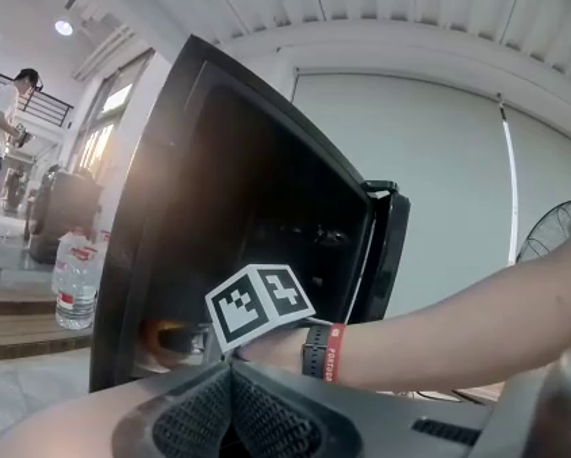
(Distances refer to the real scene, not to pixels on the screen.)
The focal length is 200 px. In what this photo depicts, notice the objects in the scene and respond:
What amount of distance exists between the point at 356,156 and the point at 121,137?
2.862 metres

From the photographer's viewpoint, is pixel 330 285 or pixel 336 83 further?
pixel 336 83

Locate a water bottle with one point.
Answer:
(75, 283)

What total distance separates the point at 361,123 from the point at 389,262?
63.32 inches

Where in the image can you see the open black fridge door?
(204, 191)

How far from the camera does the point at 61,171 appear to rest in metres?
1.131

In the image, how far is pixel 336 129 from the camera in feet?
5.426

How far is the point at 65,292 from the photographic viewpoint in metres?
0.736

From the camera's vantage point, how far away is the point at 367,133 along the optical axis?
158.8cm

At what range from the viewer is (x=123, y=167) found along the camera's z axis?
77.69 inches

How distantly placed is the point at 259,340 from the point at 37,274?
77.77 inches

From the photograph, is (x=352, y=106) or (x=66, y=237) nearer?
(x=66, y=237)

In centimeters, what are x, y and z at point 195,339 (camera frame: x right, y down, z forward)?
(-9.9, 12.8, 19.9)

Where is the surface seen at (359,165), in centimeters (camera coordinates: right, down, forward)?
(55.1, -46.5, 154.9)

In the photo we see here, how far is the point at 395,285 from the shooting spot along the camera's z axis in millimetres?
1322

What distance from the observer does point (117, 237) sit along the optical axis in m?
0.109

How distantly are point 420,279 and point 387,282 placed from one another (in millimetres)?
1204

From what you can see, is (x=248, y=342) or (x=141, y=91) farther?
(x=141, y=91)

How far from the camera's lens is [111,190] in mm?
1950
